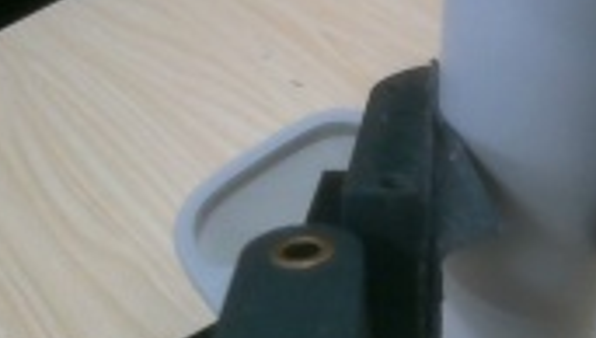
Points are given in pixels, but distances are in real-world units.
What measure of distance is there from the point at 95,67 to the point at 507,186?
0.42 meters

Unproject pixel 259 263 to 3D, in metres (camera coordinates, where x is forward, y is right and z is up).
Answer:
(0.071, -0.003, -0.008)

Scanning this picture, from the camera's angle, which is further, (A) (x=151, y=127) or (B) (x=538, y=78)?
(A) (x=151, y=127)

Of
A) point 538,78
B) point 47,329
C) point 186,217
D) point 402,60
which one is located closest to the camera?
point 538,78

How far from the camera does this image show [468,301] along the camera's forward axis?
0.10 meters

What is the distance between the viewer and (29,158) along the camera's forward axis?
44.1 cm

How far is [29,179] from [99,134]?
0.04m

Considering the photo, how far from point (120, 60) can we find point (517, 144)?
420 millimetres

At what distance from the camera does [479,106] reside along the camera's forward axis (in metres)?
0.08

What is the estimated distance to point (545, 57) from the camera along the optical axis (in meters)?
0.07

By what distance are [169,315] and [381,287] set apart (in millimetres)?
296

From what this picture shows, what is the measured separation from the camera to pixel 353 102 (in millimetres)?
415

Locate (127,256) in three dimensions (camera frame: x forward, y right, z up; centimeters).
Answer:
(38.5, -7.6, -3.9)

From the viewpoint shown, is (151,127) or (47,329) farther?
(151,127)

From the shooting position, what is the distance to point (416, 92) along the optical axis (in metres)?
0.09

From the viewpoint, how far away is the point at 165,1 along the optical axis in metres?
0.51

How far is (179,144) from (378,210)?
1.173 ft

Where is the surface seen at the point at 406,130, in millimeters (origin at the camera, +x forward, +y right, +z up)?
(84, 12, 4)

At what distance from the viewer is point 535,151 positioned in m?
0.08

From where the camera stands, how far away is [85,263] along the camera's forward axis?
38.9 centimetres

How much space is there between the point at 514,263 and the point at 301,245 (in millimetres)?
33

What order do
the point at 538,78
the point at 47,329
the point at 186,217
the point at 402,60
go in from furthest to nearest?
the point at 402,60 → the point at 47,329 → the point at 186,217 → the point at 538,78

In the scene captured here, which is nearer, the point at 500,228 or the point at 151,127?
the point at 500,228
